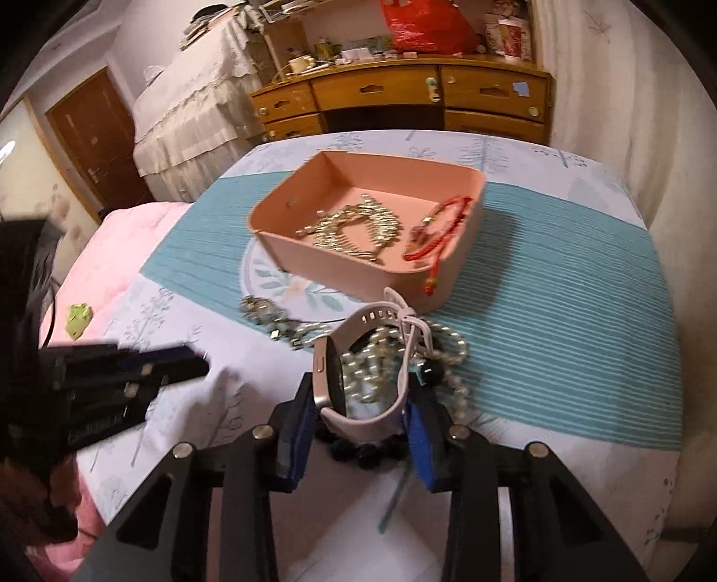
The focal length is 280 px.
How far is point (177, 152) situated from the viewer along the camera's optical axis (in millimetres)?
1208

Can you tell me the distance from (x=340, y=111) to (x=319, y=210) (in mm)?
890

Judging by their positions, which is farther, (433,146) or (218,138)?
(218,138)

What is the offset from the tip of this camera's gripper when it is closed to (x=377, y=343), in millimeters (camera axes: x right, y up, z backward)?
(9, 17, -22)

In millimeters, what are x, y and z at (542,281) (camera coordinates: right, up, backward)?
(136, 19, -171)

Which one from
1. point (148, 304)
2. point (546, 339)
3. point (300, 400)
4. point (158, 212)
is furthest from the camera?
point (158, 212)

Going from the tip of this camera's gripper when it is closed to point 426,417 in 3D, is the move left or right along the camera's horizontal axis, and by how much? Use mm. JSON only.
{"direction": "right", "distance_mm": 20}

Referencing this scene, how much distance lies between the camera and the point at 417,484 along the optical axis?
12.4 cm

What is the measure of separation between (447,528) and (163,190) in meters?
2.46

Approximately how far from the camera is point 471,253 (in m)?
0.20

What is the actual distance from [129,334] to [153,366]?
8.59 inches

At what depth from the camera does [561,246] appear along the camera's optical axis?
18.3 cm

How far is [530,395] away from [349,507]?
4.83 inches

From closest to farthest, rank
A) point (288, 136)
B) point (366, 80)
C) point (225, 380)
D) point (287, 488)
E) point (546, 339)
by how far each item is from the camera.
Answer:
point (287, 488) → point (546, 339) → point (225, 380) → point (366, 80) → point (288, 136)

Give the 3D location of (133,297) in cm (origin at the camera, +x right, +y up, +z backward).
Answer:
(-32.4, 1.4, -29.4)

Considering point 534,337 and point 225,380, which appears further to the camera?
point 225,380

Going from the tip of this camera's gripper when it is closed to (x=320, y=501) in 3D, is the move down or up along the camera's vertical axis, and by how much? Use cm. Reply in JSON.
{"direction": "down", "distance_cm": 7.5}

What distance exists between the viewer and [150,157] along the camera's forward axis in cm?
135.4

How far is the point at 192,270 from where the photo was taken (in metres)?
0.28

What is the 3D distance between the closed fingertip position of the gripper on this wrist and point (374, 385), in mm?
27

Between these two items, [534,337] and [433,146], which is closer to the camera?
[534,337]

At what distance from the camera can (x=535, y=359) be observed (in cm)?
14.4

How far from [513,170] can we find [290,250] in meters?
0.26

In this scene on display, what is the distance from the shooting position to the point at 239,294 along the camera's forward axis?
0.769 ft

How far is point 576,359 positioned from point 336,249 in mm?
205

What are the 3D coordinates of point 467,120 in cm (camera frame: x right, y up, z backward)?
(35.2, 61.5, -69.1)

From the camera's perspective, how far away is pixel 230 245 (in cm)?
28.4
